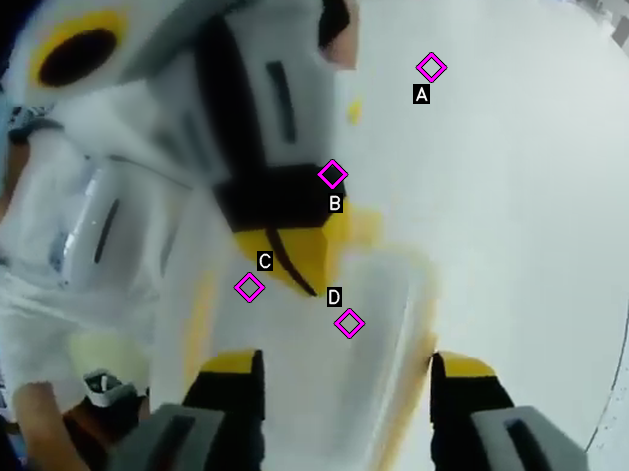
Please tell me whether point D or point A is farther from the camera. point A
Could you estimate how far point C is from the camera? 21.6 centimeters
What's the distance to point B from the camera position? 7.9 centimeters
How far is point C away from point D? 9.2 centimeters
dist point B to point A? 28.7 centimeters
